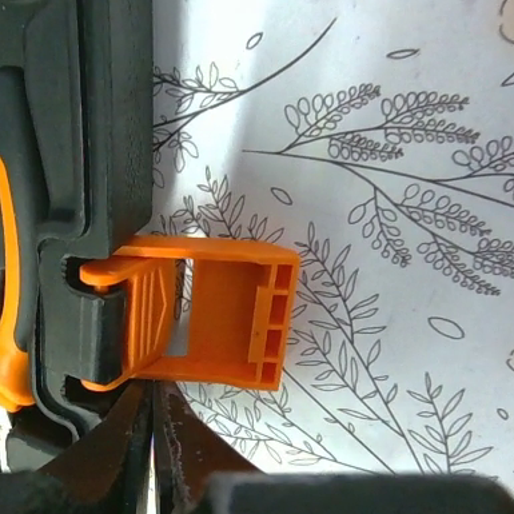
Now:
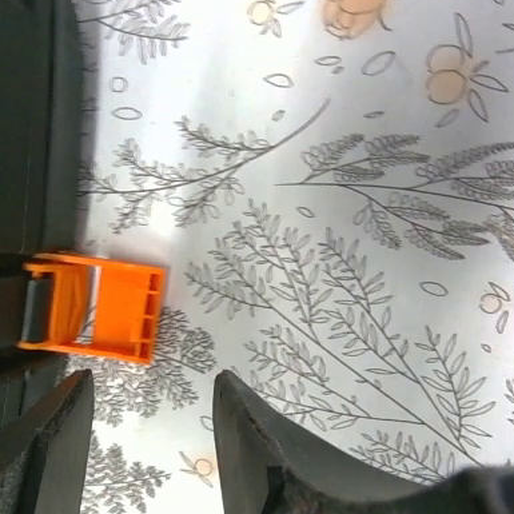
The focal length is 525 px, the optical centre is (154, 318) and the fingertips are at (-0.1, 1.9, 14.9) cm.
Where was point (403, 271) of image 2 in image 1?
[407, 298]
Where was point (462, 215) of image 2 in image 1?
[510, 232]
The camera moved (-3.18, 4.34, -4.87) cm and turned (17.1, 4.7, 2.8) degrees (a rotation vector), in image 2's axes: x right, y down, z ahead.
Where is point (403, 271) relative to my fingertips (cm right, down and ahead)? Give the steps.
Same point in image 1: (407, 298)
Lens distortion: small
With the camera's turn undone = (407, 298) rotated by (-17.1, -4.7, -2.8) degrees = (365, 444)
Shift in y = 444 - 271 = 173 px
Pixels from centre = 444 - 318 = 126 px
Depth = (focal length × move down - pixels from centre × move ahead) / shift = (525 × 4.34 - 126 × (-4.87)) / 173 = (2278.5 - (-613.62)) / 173 = 2892.12 / 173 = 16.7 cm
Right of the camera = (x - centre x) × depth / focal length = (403 - 154) × 16.7 / 525 = 7.9 cm
Down from the camera = (y - centre y) × depth / focal length = (271 - 318) × 16.7 / 525 = -1.5 cm
From the fingertips = (right, down, depth) - fingertips = (7.9, -1.5, 16.7) - (-0.1, 1.9, 14.9) = (8.0, -3.4, 1.8) cm
Between the fingers? no
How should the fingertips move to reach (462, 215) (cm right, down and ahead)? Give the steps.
Same point in image 1: (510, 232)
Lens distortion: small
With the camera's turn undone = (510, 232) rotated by (-17.1, -4.7, -2.8) degrees = (447, 375)
Shift in y = 375 - 215 = 160 px
Pixels from centre = 375 - 318 = 57 px
Depth = (focal length × move down - pixels from centre × move ahead) / shift = (525 × 4.34 - 57 × (-4.87)) / 160 = (2278.5 - (-277.59)) / 160 = 2556.09 / 160 = 16.0 cm
Right of the camera = (x - centre x) × depth / focal length = (462 - 154) × 16.0 / 525 = 9.4 cm
Down from the camera = (y - centre y) × depth / focal length = (215 - 318) × 16.0 / 525 = -3.1 cm
From the fingertips = (right, down, depth) - fingertips = (9.4, -3.1, 16.0) - (-0.1, 1.9, 14.9) = (9.5, -5.0, 1.1) cm
Between the fingers? no
